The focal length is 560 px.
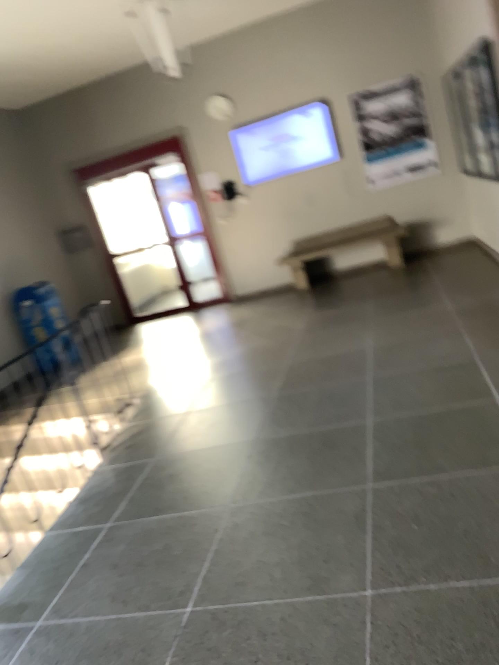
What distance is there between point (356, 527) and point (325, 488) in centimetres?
36

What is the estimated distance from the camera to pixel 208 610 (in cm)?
209

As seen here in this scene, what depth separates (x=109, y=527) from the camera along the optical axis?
2895 mm

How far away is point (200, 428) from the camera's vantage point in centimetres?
382

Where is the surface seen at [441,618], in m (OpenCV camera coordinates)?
(0.60, 0.90, 1.75)

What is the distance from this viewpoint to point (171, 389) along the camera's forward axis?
188 inches

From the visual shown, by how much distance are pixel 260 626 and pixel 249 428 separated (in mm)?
1681

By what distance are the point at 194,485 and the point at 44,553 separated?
821 millimetres

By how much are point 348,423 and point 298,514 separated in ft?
2.81

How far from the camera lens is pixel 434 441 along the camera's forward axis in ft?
9.04

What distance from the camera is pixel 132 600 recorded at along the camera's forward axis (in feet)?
7.49

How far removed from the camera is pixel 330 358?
436 centimetres

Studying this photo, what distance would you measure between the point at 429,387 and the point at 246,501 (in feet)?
4.45

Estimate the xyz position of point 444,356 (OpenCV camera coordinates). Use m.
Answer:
(1.30, 0.17, 3.76)

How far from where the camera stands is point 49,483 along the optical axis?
4.62m

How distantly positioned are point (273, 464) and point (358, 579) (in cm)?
105

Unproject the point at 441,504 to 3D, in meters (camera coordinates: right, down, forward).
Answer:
(0.78, 0.70, 2.28)

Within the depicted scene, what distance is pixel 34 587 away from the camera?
8.50ft
